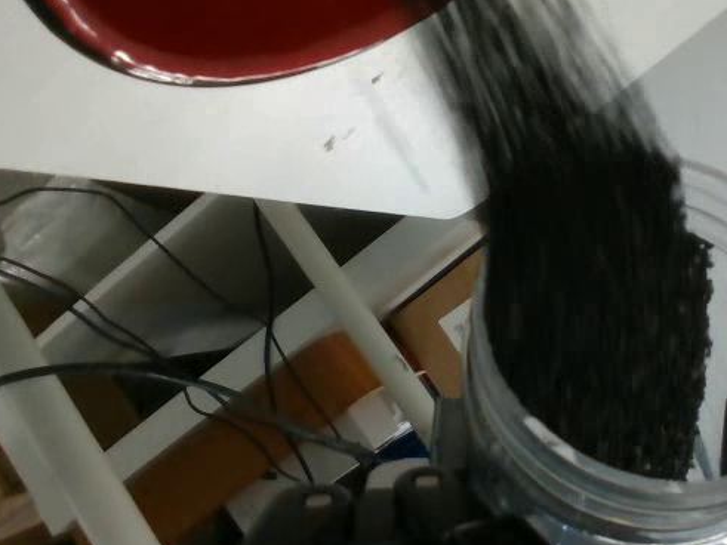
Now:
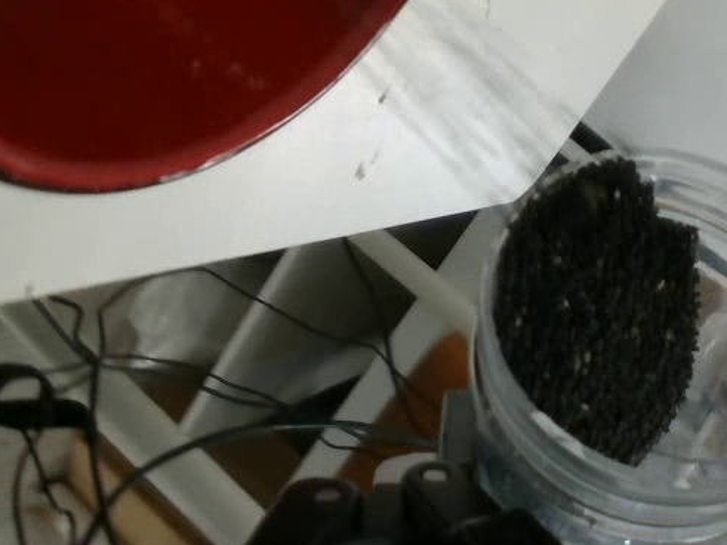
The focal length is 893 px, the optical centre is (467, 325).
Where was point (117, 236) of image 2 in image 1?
[84, 132]
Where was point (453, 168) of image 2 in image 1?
[412, 169]
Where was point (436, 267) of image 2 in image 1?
[341, 263]
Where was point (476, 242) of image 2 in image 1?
[390, 248]
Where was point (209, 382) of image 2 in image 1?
[74, 311]
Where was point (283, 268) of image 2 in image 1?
[190, 216]
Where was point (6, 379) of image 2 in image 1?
out of view
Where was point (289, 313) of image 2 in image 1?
[184, 263]
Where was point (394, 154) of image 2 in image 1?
[366, 138]
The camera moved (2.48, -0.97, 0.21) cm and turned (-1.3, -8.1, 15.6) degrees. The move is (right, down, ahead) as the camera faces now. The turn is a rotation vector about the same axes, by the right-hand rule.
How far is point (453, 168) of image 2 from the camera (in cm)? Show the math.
Match in image 1: (412, 169)
Lens distortion: small
With the camera's turn undone = (412, 169) rotated by (1.3, 8.1, -15.6) degrees = (494, 152)
Disparity in x = 494 − 453 = 41 px
Pixels from centre = 494 − 467 = 27 px
Depth = (focal length × move right − pixels from centre × move ahead) ÷ disparity = (893 × 2.48 − 27 × 0.21) ÷ 41 = (2214.64 − 5.67) ÷ 41 = 2208.97 ÷ 41 = 53.9 cm
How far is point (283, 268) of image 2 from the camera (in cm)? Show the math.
Match in image 1: (190, 216)
Lens distortion: small
With the camera's turn undone = (190, 216) rotated by (1.3, 8.1, -15.6) degrees = (301, 259)
Disparity in x = 301 − 283 = 18 px
Pixels from centre = 301 − 467 = -166 px
Depth = (focal length × move right − pixels from centre × move ahead) ÷ disparity = (893 × 2.48 − (-166) × 0.21) ÷ 18 = (2214.64 − (-34.86)) ÷ 18 = 2249.5 ÷ 18 = 125.0 cm
